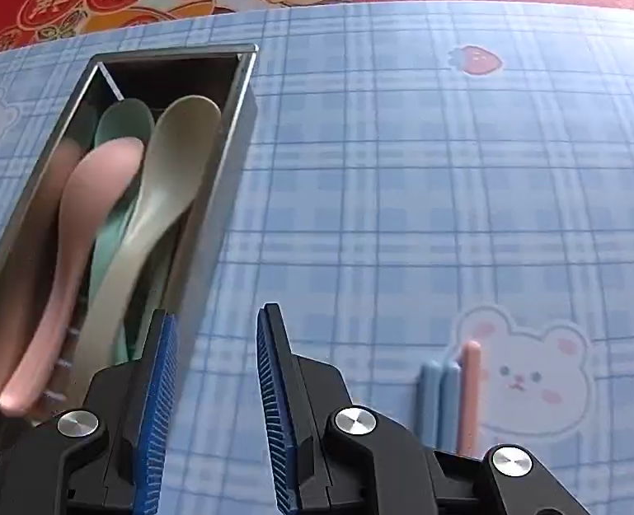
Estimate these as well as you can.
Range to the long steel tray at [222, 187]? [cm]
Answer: Its depth is about 20.8 centimetres.
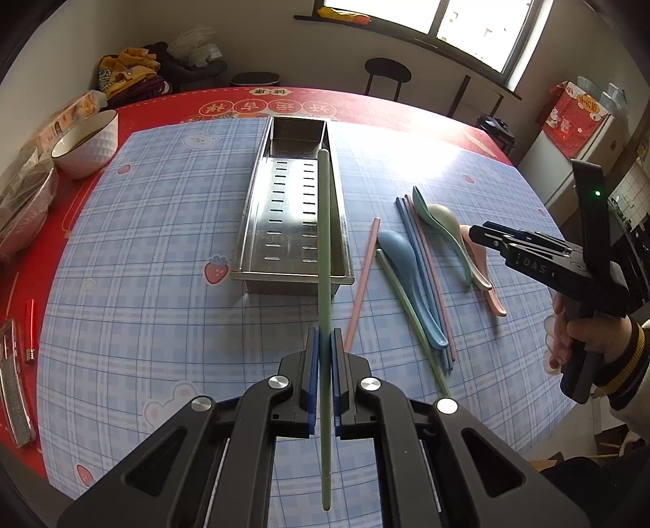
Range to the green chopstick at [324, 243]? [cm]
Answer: Its depth is about 11.5 centimetres.
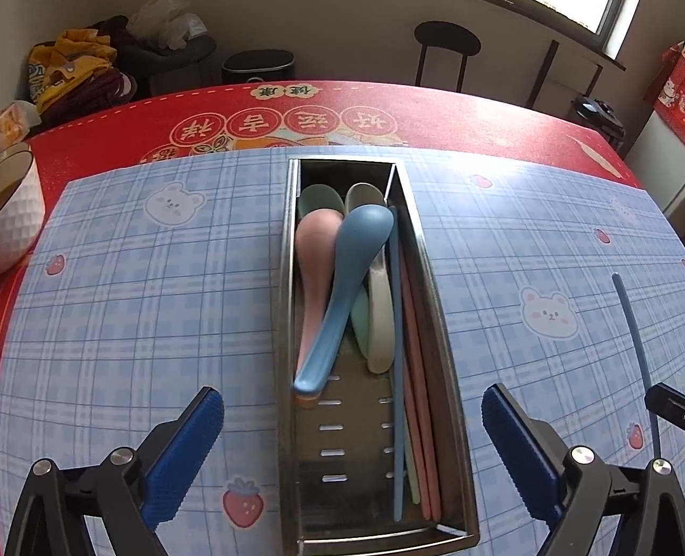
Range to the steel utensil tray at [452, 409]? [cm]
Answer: Its depth is about 15.6 centimetres.
